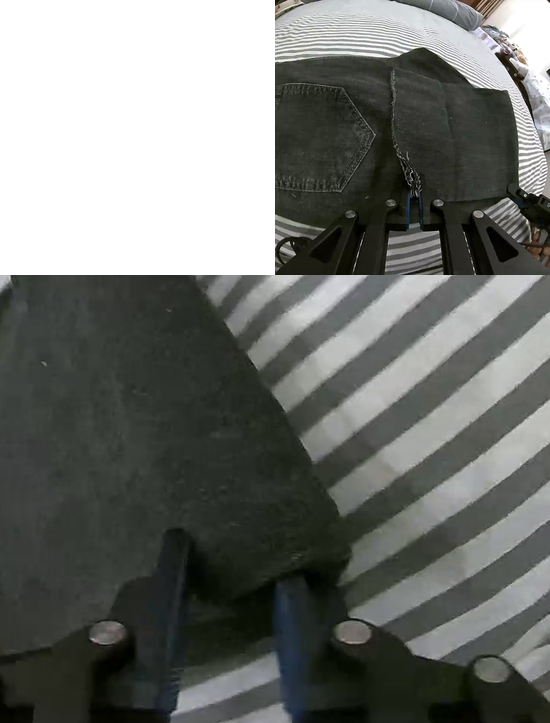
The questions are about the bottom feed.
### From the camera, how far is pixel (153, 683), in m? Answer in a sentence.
The estimated depth of pixel (153, 683) from the camera is 0.069 m.

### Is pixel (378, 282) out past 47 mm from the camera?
yes

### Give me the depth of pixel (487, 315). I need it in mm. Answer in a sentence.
The distance from the camera to pixel (487, 315) is 93 mm.

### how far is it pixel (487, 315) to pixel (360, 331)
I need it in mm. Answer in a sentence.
The distance separating pixel (487, 315) and pixel (360, 331) is roughly 33 mm.

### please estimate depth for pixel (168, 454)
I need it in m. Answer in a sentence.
Relative to the camera, pixel (168, 454) sits at a depth of 0.114 m.

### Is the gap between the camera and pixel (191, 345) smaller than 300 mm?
yes

